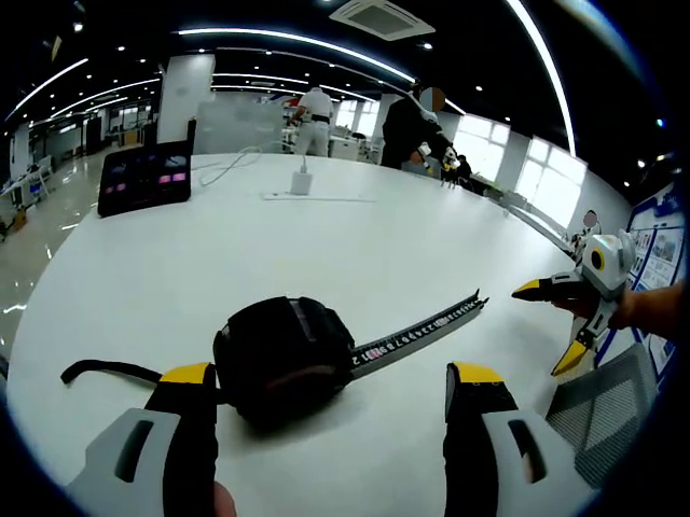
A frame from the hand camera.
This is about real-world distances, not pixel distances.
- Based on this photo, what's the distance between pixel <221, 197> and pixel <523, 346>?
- approximately 0.618 m
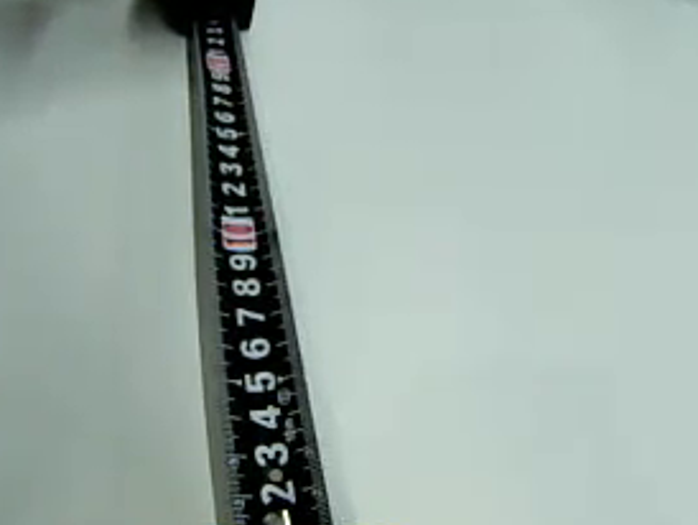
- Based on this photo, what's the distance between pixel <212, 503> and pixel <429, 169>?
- approximately 0.141 m
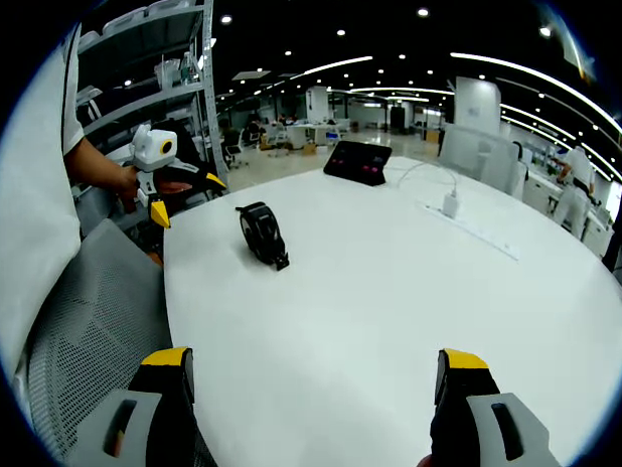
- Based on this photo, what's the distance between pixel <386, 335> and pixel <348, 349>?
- approximately 0.048 m
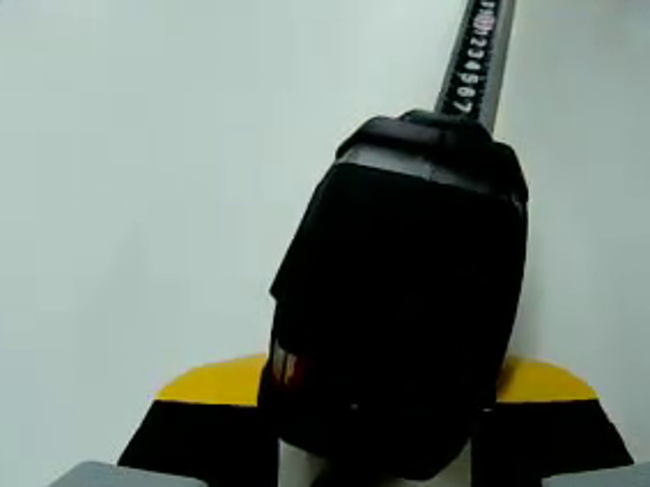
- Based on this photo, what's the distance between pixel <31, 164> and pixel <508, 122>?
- approximately 0.237 m
